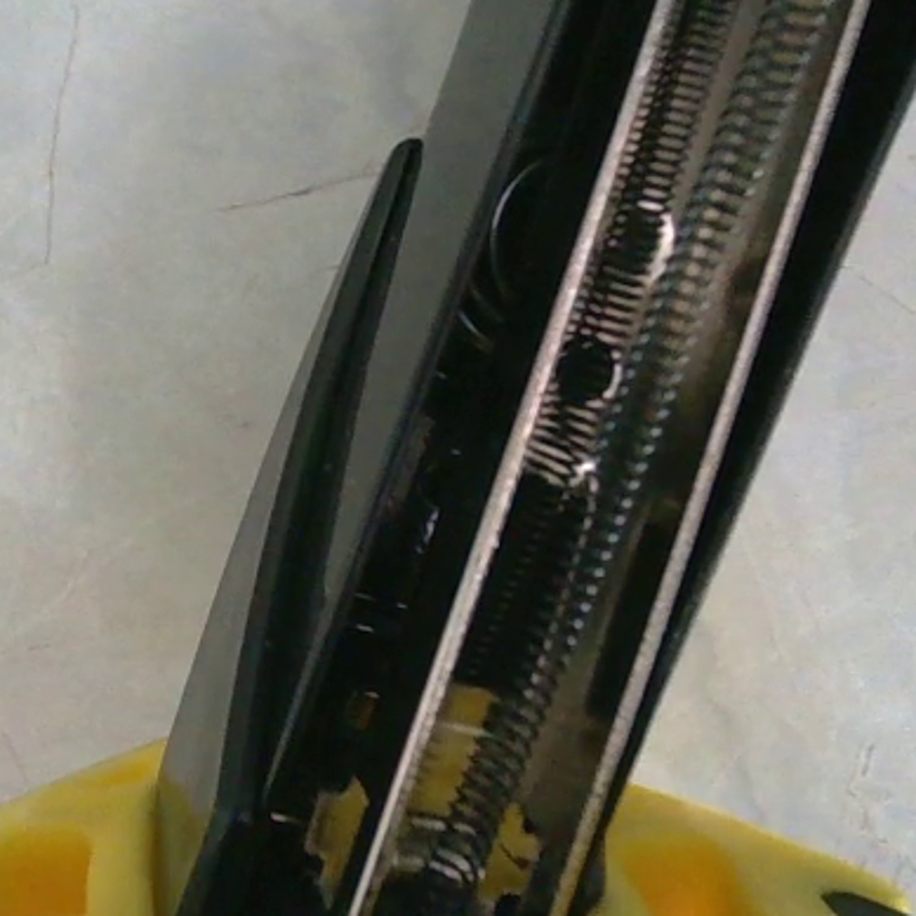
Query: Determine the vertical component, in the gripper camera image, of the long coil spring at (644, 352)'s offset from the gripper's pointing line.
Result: up by 2.1 in
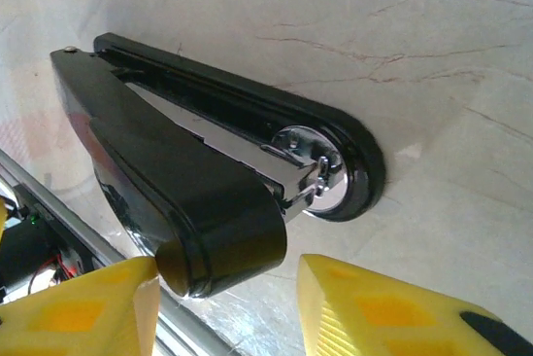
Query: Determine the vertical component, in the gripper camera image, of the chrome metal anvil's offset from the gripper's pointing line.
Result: up by 0.3 in
